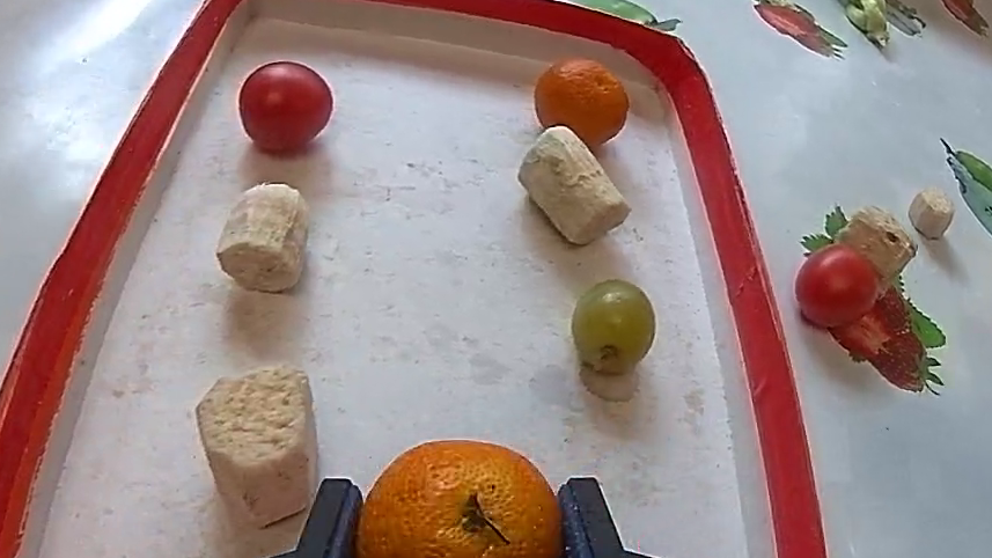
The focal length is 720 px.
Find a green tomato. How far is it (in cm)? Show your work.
Position in the image: (611, 323)
Edge pixels: (613, 279), (613, 375)
Span in the image = 375 - 279 = 96 px
Physical span ≈ 2.8 cm
Depth = focal length × physical span / span in the image = 720 × 2.8 / 96 = 21.0 cm
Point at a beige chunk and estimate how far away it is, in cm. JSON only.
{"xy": [877, 240], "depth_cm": 24.9}
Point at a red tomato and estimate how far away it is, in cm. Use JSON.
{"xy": [285, 109], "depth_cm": 23.0}
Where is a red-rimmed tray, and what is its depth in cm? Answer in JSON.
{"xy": [765, 367], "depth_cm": 20.6}
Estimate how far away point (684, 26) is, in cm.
37.4
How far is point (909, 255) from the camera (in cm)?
24.7
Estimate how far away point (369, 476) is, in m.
0.183
